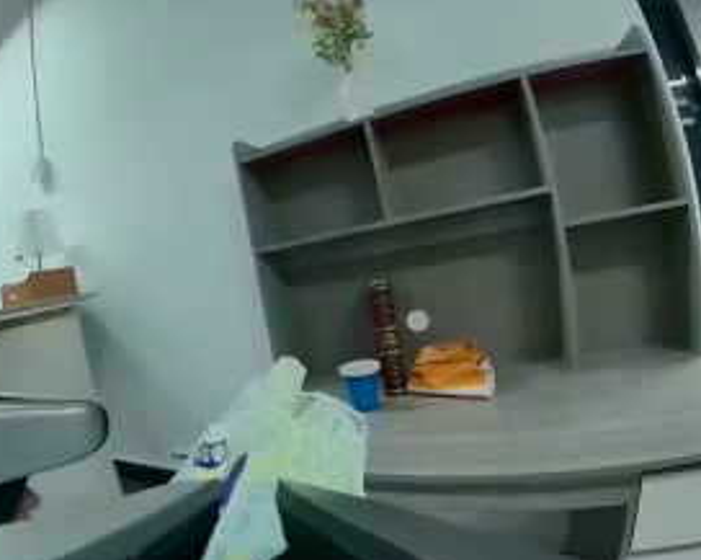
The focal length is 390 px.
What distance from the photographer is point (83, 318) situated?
129.3 centimetres

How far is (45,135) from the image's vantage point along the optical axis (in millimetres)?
1286

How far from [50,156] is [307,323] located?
1332 millimetres

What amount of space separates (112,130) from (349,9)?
0.94m

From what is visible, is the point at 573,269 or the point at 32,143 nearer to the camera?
the point at 573,269

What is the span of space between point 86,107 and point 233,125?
0.73 m

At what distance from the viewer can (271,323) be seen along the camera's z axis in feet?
2.90

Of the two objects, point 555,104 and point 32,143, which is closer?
point 555,104

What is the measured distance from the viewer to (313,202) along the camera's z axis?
95.6 centimetres

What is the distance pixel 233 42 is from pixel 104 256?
2.810 feet

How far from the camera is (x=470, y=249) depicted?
85.7cm

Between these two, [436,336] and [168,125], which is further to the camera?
[168,125]

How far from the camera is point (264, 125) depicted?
98.1 centimetres

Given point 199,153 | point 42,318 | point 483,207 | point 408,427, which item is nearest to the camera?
point 408,427

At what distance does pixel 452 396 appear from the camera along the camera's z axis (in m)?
0.71

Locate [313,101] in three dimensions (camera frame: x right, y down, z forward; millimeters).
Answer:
(-80, -444, 934)

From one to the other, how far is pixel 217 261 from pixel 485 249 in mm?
700

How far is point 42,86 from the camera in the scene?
4.172 feet

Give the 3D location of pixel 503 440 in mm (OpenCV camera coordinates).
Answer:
(224, 221, 533)

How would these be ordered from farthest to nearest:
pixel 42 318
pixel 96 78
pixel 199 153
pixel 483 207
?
pixel 96 78, pixel 199 153, pixel 42 318, pixel 483 207

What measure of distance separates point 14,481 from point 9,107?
7.184 ft

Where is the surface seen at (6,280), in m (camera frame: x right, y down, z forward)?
(-1.710, -0.019, 1.480)

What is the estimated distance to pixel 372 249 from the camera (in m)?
0.92
